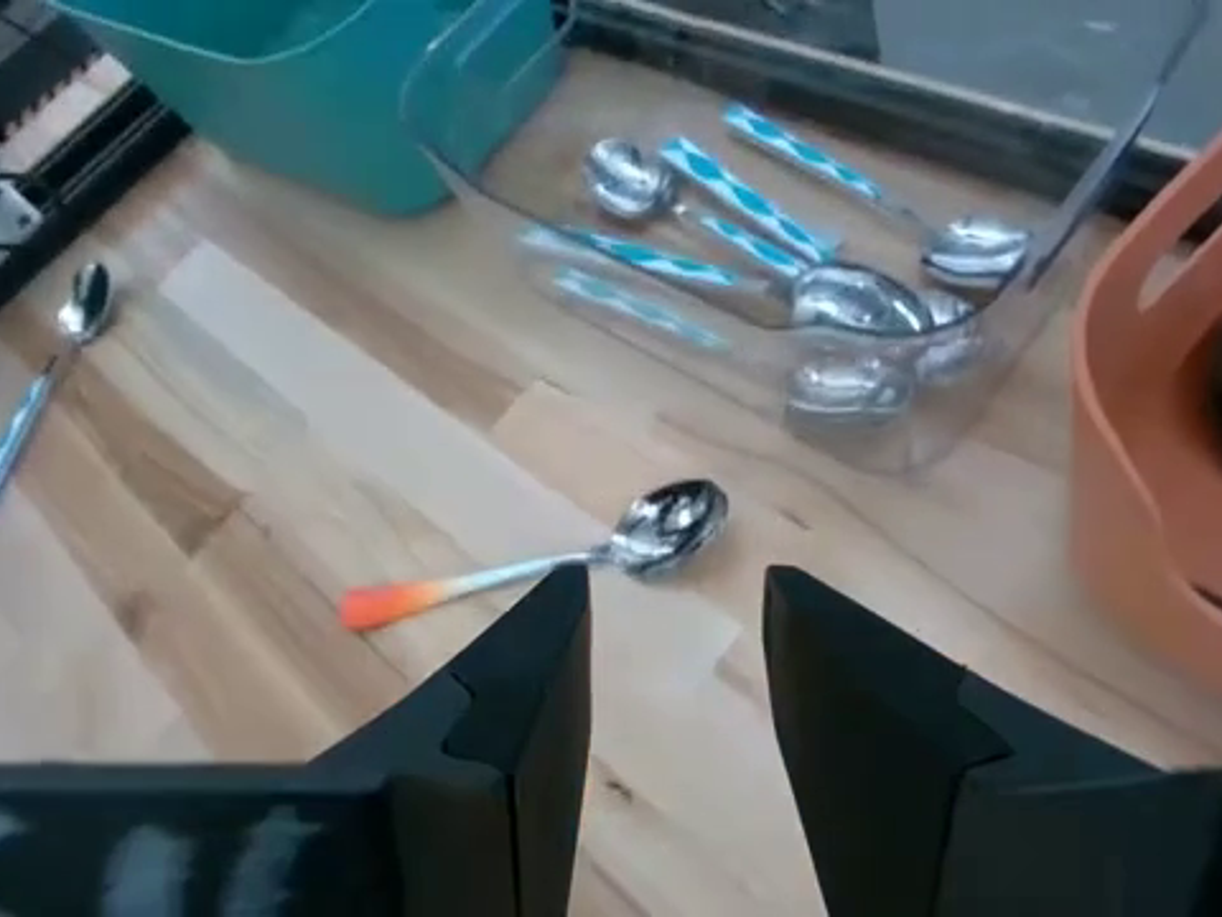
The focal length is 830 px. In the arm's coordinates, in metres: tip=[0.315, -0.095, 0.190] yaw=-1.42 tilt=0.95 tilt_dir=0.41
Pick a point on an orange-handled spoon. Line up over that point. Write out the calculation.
Orange-handled spoon: pixel (673, 520)
Spot straight below the gripper: (831, 815)
Error right in the picture ≈ -0.041 m
Error up in the picture ≈ 0.100 m
Picture right, in the arm's axes = (cos(yaw), sin(yaw)) = (cos(-1.42), sin(-1.42)) = (0.150, -0.989)
Picture up, in the arm's axes = (-sin(yaw), cos(yaw)) = (0.989, 0.150)
Move = error right * picture right + error up * picture up = -0.041 * (0.150, -0.989) + 0.100 * (0.989, 0.150) = (0.093, 0.056) m
Target = tip + move = (0.315, -0.095) + (0.093, 0.056) = (0.408, -0.039) m
Length of the move = sqrt(0.093^2 + 0.056^2) = 0.109 m
Lined up before the move (within 0.02 m)? 0.109 >= 0.02, so no
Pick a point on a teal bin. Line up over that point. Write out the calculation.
Teal bin: pixel (276, 72)
Spot straight below the gripper: (831, 815)
Error right in the picture ≈ -0.184 m
Error up in the picture ≈ 0.291 m
Picture right, in the arm's axes = (cos(yaw), sin(yaw)) = (cos(-1.42), sin(-1.42)) = (0.150, -0.989)
Picture up, in the arm's axes = (-sin(yaw), cos(yaw)) = (0.989, 0.150)
Move = error right * picture right + error up * picture up = -0.184 * (0.150, -0.989) + 0.291 * (0.989, 0.150) = (0.260, 0.226) m
Target = tip + move = (0.315, -0.095) + (0.260, 0.226) = (0.575, 0.131) m
Length of the move = sqrt(0.260^2 + 0.226^2) = 0.344 m
Lined up before the move (within 0.02 m)? 0.344 >= 0.02, so no
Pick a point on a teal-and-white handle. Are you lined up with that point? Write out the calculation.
Teal-and-white handle: pixel (683, 154)
Spot straight below the gripper: (831, 815)
Error right in the picture ≈ -0.028 m
Error up in the picture ≈ 0.302 m
Picture right, in the arm's axes = (cos(yaw), sin(yaw)) = (cos(-1.42), sin(-1.42)) = (0.150, -0.989)
Picture up, in the arm's axes = (-sin(yaw), cos(yaw)) = (0.989, 0.150)
Move = error right * picture right + error up * picture up = -0.028 * (0.150, -0.989) + 0.302 * (0.989, 0.150) = (0.294, 0.073) m
Target = tip + move = (0.315, -0.095) + (0.294, 0.073) = (0.609, -0.022) m
Length of the move = sqrt(0.294^2 + 0.073^2) = 0.303 m
Lined up (within 0.02 m)? 0.303 >= 0.02, so no
